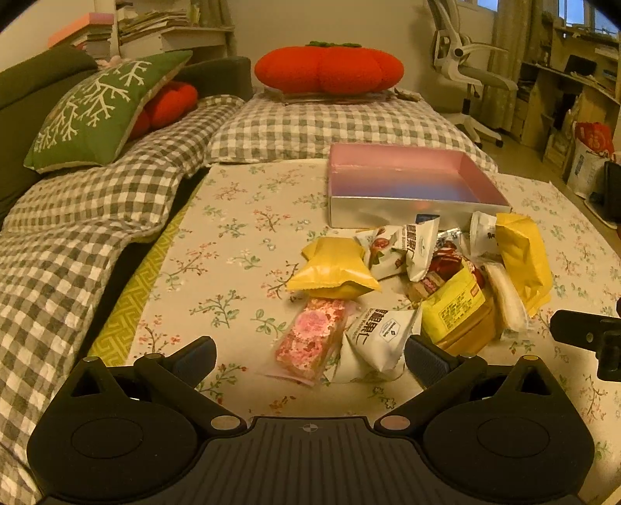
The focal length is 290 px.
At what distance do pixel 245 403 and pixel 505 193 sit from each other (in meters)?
0.526

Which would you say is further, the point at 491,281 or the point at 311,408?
the point at 491,281

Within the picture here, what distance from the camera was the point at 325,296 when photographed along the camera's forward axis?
0.242m

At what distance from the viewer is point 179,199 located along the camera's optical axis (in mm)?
437

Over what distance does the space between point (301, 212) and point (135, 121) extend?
42.1 centimetres

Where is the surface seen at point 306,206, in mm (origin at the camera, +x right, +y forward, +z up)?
(-7, 396, 86)

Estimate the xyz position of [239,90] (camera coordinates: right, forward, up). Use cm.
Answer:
(-21.7, 73.7, 53.5)

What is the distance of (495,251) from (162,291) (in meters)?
0.373

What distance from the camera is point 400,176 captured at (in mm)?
459

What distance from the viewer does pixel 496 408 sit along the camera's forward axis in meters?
0.057

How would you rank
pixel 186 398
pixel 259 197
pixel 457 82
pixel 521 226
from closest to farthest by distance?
pixel 186 398
pixel 521 226
pixel 259 197
pixel 457 82

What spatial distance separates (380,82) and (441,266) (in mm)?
477

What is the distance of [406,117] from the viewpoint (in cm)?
50.9

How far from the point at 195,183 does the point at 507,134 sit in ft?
7.914

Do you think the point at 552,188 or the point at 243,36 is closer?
the point at 552,188

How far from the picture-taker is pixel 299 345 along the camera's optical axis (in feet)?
0.713

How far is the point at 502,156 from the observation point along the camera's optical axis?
4.732 feet

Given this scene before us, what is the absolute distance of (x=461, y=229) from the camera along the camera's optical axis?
34.3 cm

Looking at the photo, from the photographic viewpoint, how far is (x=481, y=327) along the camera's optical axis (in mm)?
215

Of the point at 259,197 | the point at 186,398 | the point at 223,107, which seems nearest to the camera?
the point at 186,398

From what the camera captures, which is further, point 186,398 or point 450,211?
point 450,211

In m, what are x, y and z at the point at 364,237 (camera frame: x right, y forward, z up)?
(0.060, 0.326, 0.035)

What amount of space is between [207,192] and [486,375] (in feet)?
1.451
